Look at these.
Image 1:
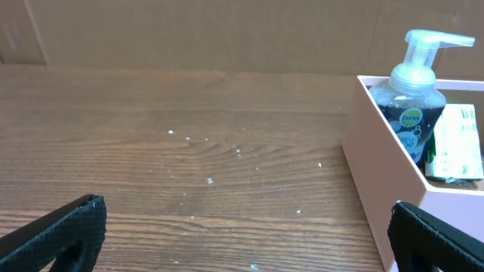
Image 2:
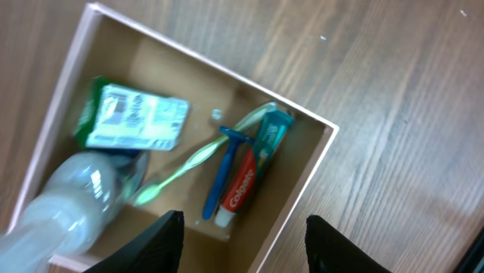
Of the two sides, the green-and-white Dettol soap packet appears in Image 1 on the right.
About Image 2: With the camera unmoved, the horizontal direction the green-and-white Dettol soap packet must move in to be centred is right.
